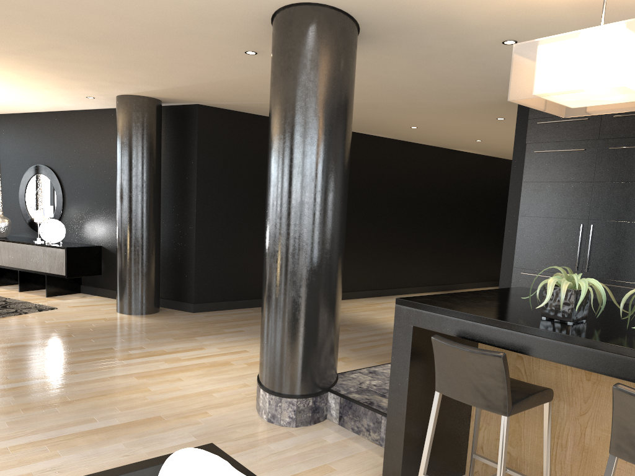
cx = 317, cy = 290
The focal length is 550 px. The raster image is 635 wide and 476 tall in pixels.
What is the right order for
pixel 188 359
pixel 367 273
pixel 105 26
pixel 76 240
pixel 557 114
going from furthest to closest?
pixel 367 273, pixel 76 240, pixel 188 359, pixel 105 26, pixel 557 114

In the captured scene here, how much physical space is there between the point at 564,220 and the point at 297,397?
323cm

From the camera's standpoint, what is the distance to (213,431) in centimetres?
362

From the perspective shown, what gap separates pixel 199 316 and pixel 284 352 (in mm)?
3762

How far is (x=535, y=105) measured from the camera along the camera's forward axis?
2.71m

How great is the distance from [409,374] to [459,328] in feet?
1.30

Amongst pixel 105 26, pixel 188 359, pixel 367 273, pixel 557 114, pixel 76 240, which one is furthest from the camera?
pixel 367 273

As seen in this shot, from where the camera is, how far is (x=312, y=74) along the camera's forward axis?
3.43 m

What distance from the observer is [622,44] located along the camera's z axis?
7.13ft

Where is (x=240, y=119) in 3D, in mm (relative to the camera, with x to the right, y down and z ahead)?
(-1042, -2321, 7448)

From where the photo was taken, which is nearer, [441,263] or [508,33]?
[508,33]

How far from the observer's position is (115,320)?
673 centimetres

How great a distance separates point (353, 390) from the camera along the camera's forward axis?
12.9 ft

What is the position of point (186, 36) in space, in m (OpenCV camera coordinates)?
(-1.00, -1.94, 4.18)

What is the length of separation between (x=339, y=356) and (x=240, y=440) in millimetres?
2273

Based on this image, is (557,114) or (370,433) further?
(370,433)

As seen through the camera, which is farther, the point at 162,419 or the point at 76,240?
the point at 76,240

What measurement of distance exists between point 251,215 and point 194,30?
12.7 ft

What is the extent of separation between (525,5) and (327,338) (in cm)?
239

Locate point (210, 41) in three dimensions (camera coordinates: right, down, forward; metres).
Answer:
(-0.84, -1.95, 4.28)

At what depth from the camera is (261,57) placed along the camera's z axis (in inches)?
183

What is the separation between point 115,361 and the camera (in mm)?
5038

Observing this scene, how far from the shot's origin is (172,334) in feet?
20.3
